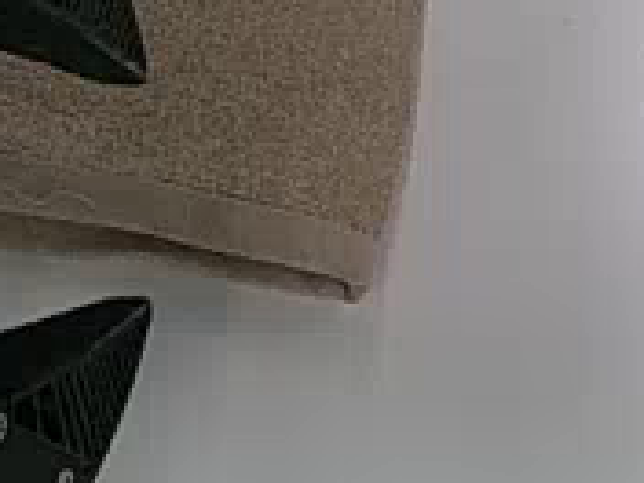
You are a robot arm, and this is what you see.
How far away from the viewer does point (594, 327) sit? No need to be exact. Tell me briefly.
Answer:
Depth: 26 cm.
I'd like to know the distance between point (554, 31) and point (397, 382). No need to be exact. Tell me briefly.
Answer:
It comes to 15 cm.
Guess how far point (466, 31) is from the lens. No need to be exact. Tell me briefly.
Answer:
28 cm from the camera.
Estimate the distance from the camera to point (397, 382). No need to be exact. Tell me briefly.
Answer:
24 cm, roughly.
Point (554, 31) — depth? No need to be exact. Tell me briefly.
Answer:
I'd say 29 cm.
what is distance of point (627, 206) to the camera
No need to be exact. Tell me briefly.
Answer:
The camera is 28 cm from point (627, 206).
